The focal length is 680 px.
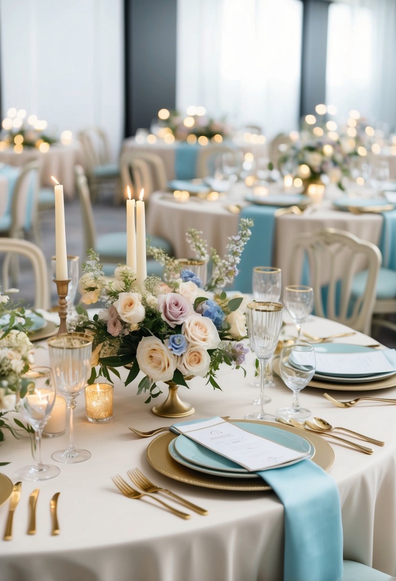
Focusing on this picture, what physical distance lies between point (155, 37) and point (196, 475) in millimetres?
11194

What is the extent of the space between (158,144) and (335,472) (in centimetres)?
786

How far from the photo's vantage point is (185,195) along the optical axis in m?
4.54

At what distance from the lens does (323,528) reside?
1149 mm

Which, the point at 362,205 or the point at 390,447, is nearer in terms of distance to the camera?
the point at 390,447

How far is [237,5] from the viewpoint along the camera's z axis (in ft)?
42.3

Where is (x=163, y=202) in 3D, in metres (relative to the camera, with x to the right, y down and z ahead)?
(-0.23, -0.57, 4.39)

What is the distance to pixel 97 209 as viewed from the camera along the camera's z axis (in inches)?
382

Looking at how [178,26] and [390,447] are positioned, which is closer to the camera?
[390,447]

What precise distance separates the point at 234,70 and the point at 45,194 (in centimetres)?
797

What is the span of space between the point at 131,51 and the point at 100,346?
10.7 meters

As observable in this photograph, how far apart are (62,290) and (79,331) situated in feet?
0.31

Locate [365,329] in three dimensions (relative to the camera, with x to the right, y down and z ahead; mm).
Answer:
(777, 183, 3141)

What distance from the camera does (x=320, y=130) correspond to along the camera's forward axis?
7.06 metres

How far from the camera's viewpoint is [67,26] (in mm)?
10703

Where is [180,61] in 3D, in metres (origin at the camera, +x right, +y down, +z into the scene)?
(-0.31, -4.15, 12.26)

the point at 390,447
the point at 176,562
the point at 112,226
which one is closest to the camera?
the point at 176,562

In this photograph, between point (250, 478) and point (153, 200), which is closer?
point (250, 478)

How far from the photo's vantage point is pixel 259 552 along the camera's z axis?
1.11m

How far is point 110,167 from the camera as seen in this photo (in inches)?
367

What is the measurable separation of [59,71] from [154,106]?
173 cm

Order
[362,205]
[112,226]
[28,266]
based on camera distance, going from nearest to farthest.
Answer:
[362,205] → [28,266] → [112,226]

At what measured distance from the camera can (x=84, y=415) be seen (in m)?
1.48
